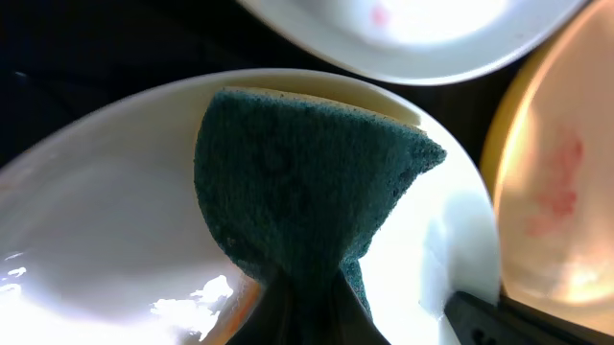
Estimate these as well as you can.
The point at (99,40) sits 7.7 centimeters from the camera.
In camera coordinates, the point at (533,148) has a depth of 14.2 centimeters.
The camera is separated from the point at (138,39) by 8.0 centimeters.
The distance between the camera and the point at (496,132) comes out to 13.2 centimeters.
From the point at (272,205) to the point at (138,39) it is 5.7 centimeters.
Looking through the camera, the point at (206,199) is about 9.6 centimeters away.
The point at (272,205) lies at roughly 9.3 centimeters from the camera.
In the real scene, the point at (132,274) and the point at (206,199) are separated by 3.4 centimeters, point to point.
